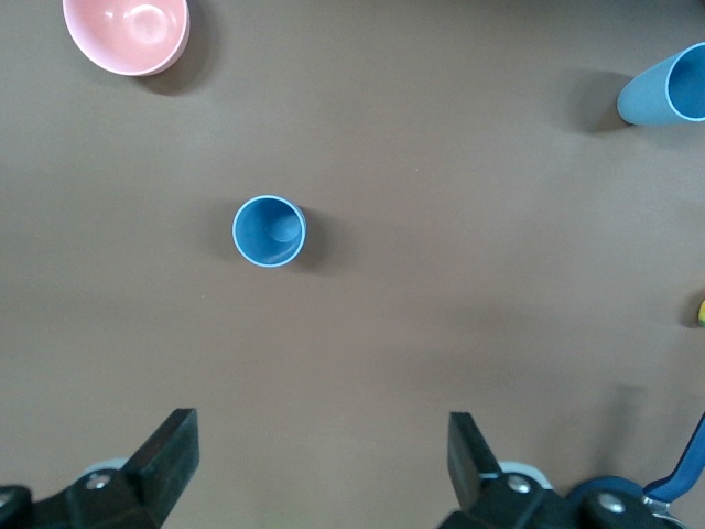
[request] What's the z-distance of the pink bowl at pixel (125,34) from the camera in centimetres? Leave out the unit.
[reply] 51.3
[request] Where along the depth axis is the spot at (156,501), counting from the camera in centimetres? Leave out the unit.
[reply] 11.8
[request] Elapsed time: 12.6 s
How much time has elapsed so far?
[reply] The elapsed time is 12.6 s.
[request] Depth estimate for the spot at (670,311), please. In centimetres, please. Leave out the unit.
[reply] 60.0
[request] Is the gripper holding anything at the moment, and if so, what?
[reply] Nothing is held between the gripper's fingers.
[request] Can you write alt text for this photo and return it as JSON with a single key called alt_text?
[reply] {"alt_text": "Overhead view of a pink bowl and two blue cups on a grey-brown surface, with dark gripper fingers at the bottom edge."}
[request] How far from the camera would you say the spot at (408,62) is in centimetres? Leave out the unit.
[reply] 53.2
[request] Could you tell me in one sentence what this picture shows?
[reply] Seen from above, a plain grey-brown surface holds a pink bowl, two blue cups and a few partly visible items, with two dark gripper fingers at the bottom edge.
